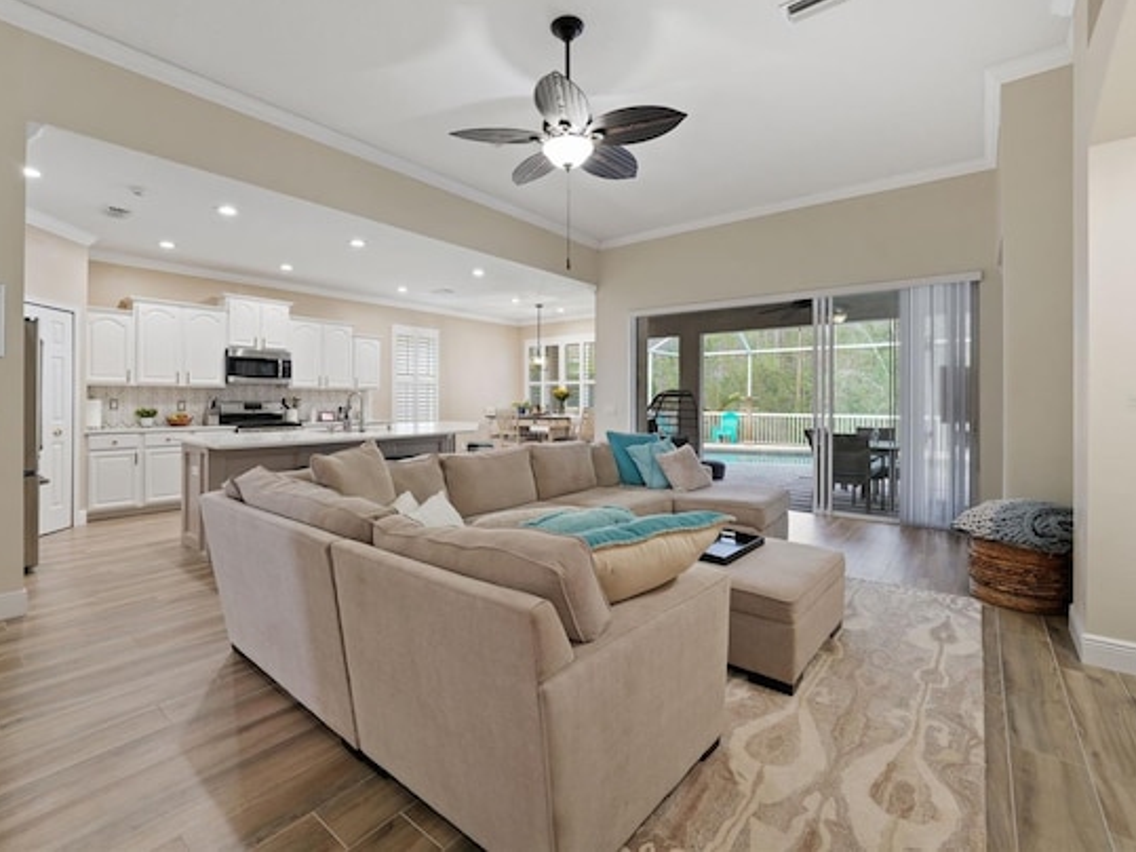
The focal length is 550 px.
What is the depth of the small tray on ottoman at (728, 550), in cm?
272.1
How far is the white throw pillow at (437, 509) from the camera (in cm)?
251.4
